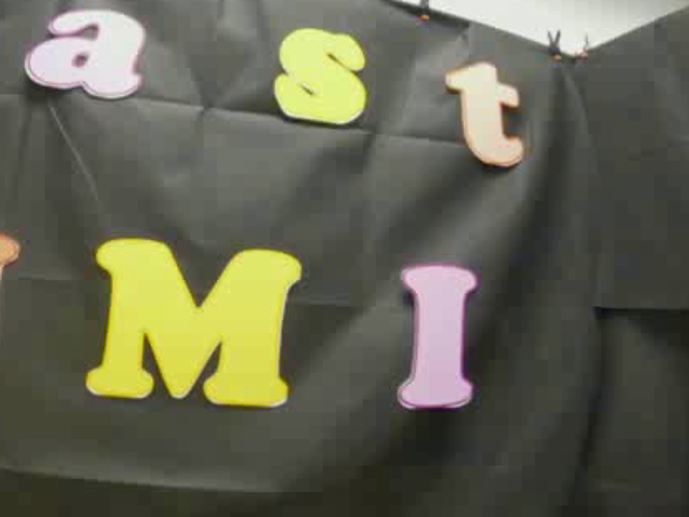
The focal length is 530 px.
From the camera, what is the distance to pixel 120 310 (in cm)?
78.3

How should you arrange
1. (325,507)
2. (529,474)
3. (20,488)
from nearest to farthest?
(20,488) → (325,507) → (529,474)

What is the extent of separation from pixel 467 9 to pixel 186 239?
94.6 centimetres

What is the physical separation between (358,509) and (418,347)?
1.118 ft

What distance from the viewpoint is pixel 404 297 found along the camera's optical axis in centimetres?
93.8

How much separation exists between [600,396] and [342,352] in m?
0.603

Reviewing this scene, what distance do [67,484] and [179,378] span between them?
27.8 cm

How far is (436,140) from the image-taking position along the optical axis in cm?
101.7

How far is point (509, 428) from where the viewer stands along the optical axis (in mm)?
962

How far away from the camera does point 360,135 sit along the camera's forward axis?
0.969 metres

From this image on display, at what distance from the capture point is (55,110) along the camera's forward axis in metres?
0.812

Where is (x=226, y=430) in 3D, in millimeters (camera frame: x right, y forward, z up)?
(-179, 796, -313)

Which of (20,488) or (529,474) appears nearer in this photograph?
(20,488)

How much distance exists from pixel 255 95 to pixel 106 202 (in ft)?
1.153

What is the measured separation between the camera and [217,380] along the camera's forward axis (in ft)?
2.654

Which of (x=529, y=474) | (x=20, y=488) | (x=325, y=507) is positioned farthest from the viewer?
(x=529, y=474)

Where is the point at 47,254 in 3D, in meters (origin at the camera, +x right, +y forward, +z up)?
(-0.473, 0.765, 0.015)

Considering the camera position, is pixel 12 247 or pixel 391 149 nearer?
pixel 12 247

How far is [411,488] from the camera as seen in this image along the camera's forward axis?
88.0 centimetres

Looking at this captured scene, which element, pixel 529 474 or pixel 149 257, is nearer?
pixel 149 257

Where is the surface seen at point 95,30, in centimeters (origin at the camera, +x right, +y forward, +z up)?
(-43.9, 86.8, 52.6)

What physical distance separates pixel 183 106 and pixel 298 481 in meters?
0.765

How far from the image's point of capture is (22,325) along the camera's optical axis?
0.727 metres
